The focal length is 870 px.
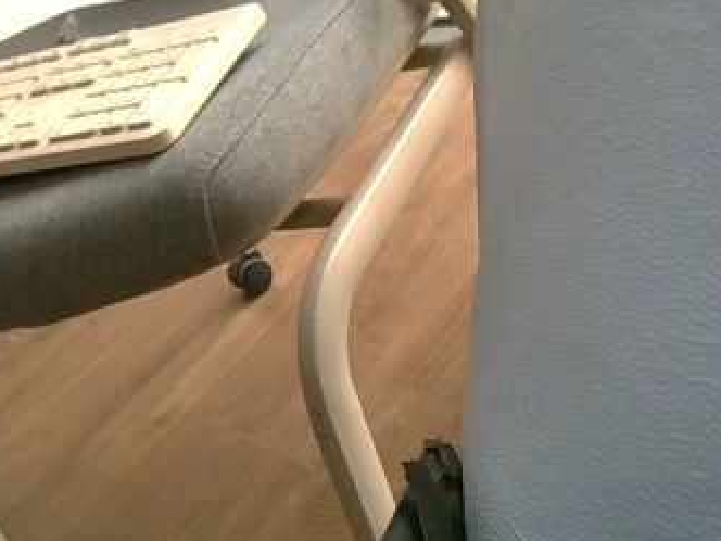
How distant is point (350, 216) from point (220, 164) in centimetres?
10.8

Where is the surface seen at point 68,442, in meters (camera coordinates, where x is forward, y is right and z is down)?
(1.183, -0.395, 0.233)

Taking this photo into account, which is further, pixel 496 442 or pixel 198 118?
pixel 198 118

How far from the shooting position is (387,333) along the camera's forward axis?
3.595 feet

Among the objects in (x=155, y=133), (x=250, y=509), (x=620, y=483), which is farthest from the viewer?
(x=250, y=509)

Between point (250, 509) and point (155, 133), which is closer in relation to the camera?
point (155, 133)

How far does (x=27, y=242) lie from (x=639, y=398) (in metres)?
0.440

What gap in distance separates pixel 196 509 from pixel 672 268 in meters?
0.960

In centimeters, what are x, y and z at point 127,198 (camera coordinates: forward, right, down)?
(44.4, -11.8, -3.6)

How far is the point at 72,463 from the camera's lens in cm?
113.5

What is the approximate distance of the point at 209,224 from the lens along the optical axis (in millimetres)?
446

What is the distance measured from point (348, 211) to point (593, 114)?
460mm

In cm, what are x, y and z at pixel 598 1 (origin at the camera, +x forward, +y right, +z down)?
(7.9, 2.2, -2.5)

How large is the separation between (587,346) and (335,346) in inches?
17.85

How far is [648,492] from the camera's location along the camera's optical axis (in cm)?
6.5

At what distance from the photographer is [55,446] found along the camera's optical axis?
1.185m

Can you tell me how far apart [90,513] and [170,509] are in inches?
4.66

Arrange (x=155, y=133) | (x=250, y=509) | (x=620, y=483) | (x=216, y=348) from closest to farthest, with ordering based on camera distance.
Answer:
1. (x=620, y=483)
2. (x=155, y=133)
3. (x=250, y=509)
4. (x=216, y=348)

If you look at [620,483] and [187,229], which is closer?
[620,483]

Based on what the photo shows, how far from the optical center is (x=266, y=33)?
1.839 feet

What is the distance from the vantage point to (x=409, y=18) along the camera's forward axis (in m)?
0.616

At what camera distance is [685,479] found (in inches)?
2.50

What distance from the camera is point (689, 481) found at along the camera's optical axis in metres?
0.063
